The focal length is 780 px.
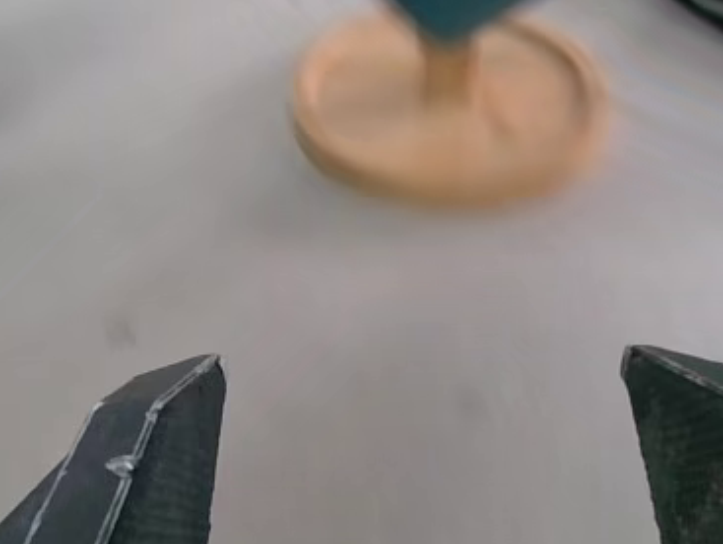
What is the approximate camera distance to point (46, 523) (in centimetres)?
6.3

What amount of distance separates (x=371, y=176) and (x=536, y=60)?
0.303 feet

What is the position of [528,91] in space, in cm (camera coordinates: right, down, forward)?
(6.5, -7.0, 30.5)

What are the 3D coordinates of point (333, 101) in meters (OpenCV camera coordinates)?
(-0.011, -0.067, 0.307)

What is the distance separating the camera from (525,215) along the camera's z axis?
0.27m

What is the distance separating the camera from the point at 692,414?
84mm

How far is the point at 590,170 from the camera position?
29.0 cm

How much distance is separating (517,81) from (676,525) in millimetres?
247

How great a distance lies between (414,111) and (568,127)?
58 mm

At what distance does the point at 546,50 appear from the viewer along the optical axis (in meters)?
0.32

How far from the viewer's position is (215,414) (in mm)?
97

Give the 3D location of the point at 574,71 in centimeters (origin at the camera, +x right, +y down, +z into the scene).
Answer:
(8.5, -8.0, 31.2)

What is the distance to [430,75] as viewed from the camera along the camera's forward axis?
301mm

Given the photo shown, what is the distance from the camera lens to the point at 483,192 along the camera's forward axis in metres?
0.28

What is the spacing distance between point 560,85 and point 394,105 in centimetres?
6.6

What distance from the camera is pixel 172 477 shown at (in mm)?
76
